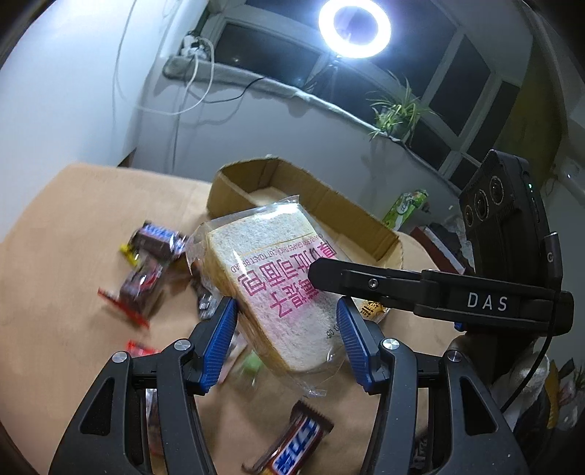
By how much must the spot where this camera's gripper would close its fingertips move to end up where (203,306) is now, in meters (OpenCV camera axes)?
(-0.075, 0.022, 0.054)

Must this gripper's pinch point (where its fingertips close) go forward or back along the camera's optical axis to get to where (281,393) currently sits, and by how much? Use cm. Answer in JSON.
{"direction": "forward", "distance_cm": 2.6}

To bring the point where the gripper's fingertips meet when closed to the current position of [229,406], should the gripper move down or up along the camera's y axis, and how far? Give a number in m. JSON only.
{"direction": "down", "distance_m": 0.089}

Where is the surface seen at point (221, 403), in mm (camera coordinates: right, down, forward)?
(-51, 121, 132)

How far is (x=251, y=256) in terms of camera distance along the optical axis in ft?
0.397

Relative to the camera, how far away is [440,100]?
1282 mm

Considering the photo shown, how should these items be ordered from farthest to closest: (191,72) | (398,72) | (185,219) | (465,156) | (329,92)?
(465,156) → (398,72) → (329,92) → (191,72) → (185,219)

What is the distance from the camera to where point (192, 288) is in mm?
200

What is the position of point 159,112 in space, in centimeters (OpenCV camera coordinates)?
(-40.8, -41.2, 54.0)

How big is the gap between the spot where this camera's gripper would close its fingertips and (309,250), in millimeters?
35

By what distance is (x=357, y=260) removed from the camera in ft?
1.143

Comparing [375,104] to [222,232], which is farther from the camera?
[375,104]

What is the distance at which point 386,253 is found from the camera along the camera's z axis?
0.359m

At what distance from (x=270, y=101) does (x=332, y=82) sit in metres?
0.254

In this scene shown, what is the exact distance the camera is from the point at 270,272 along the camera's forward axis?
0.393 feet

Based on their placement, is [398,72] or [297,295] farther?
[398,72]

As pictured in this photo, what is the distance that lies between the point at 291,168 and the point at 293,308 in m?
0.312

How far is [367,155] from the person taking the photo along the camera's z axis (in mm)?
795

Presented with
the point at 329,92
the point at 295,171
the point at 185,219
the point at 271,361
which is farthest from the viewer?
the point at 329,92

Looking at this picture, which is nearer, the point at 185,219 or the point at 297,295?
the point at 297,295

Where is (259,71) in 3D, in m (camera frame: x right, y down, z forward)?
(-0.186, -1.079, 1.103)

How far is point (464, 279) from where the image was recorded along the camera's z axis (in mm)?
64

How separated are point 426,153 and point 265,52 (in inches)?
63.02

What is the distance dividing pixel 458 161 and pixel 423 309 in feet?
7.929

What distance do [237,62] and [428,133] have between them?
163.3 cm

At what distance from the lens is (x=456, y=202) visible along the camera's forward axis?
106.4 centimetres

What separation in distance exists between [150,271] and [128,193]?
0.172 m
